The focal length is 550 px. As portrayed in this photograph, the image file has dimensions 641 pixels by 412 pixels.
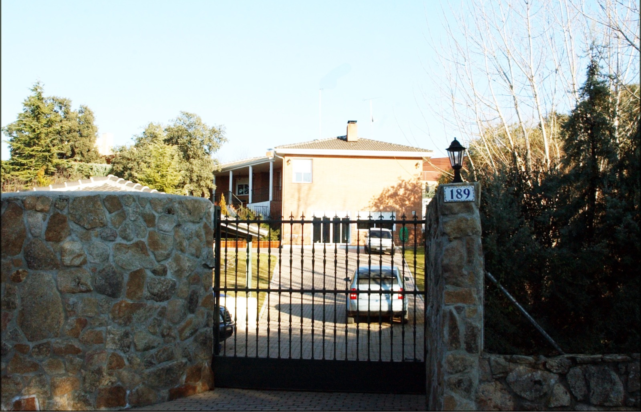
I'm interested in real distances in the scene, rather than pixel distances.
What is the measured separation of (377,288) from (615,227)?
6834 millimetres

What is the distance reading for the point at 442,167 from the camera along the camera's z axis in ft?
123

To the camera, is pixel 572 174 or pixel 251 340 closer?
pixel 572 174

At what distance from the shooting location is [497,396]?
4.90 metres

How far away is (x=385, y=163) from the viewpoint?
98.6 ft

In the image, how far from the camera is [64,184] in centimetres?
1178

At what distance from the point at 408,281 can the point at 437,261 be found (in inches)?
390

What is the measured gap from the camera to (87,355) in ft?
19.5

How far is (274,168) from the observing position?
113ft

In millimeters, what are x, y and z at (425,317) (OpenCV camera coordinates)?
(1251, 1325, 6551)

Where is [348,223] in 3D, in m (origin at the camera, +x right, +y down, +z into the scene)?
(0.34, 0.22, 6.58)

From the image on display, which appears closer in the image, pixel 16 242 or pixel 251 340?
pixel 16 242

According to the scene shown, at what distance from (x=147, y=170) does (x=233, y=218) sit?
17.6 ft

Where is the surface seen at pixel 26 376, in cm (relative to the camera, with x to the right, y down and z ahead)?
(-313, 182, 585)

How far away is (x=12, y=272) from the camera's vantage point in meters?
5.92

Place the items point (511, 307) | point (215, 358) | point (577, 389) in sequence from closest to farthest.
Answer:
point (577, 389) → point (511, 307) → point (215, 358)

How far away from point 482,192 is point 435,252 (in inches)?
41.0

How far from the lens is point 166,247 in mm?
6395

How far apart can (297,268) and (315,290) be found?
13.1 m

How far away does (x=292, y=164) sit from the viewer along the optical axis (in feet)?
97.5

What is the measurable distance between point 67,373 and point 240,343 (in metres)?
5.53

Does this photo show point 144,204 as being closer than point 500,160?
Yes

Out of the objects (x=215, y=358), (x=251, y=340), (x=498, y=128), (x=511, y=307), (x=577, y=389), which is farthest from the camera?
(x=498, y=128)
